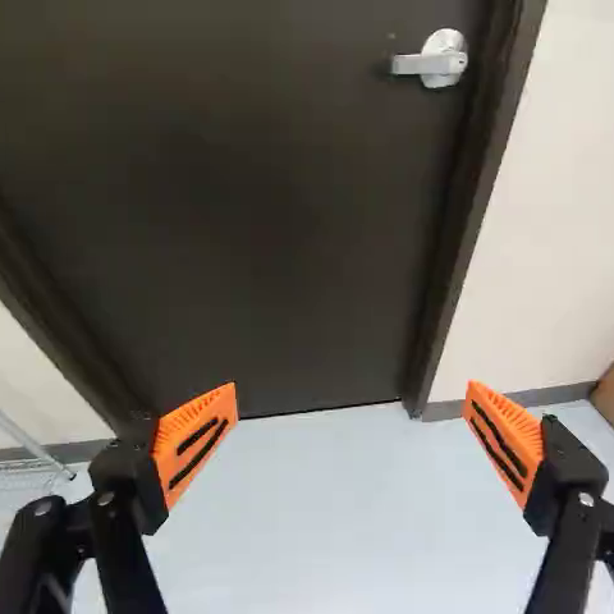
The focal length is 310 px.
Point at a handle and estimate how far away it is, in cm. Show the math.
Pixel: (435, 60)
Edges: (392, 58), (467, 58)
Size in the image = 467 - 392 = 75 px
Real size ≈ 11.6 cm
Depth = focal length * real size / size in the image = 310 * 11.6 / 75 = 47.9 cm
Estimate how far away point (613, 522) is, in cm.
10.0
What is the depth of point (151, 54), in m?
0.47
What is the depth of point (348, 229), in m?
0.69
